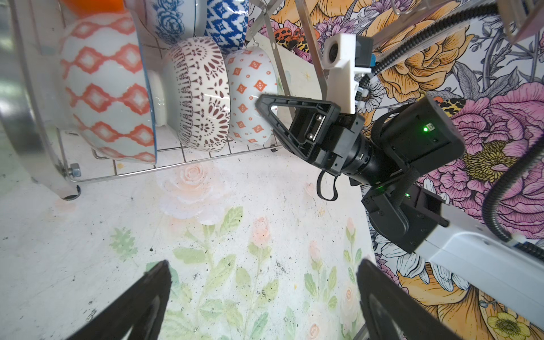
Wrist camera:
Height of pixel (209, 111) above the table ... 13.4 centimeters
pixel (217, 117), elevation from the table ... 13.4 centimeters
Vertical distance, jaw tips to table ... 20.0 centimeters
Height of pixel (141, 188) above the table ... 0.0 centimeters
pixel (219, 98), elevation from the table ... 14.3 centimeters
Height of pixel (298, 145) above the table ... 15.2 centimeters
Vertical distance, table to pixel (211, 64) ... 14.7 centimeters
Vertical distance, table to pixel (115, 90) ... 14.3 centimeters
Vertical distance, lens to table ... 28.0 centimeters
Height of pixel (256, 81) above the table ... 14.4 centimeters
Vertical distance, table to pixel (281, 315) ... 0.0 centimeters
